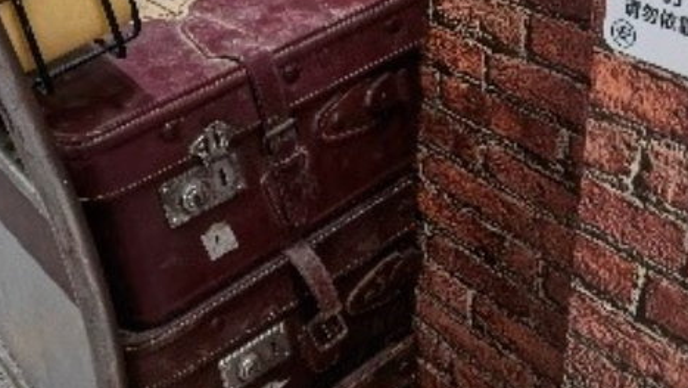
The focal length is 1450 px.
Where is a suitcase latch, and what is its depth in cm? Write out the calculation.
Location: (204, 177)
Opposite edges: (171, 227), (230, 127)
Size in the image = √((230 - 171)² + (227 - 127)²) = 116 px
True size ≈ 10.9 cm
Distance = focal length · true size / size in the image = 1450 · 10.9 / 116 = 136.2 cm
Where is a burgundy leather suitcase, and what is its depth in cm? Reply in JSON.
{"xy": [237, 99], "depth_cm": 137.5}
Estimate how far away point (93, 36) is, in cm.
132.0
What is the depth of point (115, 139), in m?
1.284
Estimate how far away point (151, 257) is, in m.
1.350
